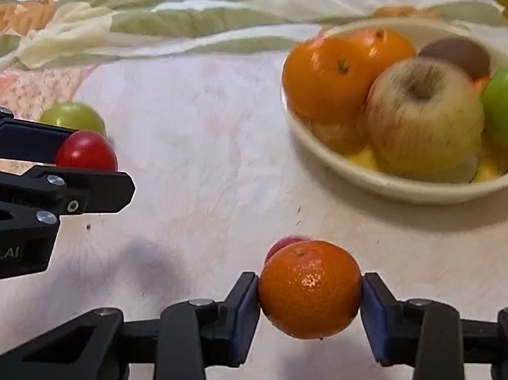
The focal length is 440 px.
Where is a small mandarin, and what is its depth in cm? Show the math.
Position in the image: (309, 288)
Edge pixels: (301, 339), (317, 240)
Size in pixels = √((317 - 301)² + (339 - 240)²) = 100 px
True size ≈ 3.2 cm
Depth = focal length × true size / size in pixels = 440 × 3.2 / 100 = 14.1 cm
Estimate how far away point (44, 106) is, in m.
0.37
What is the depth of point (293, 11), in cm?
79.6
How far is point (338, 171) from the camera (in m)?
0.26
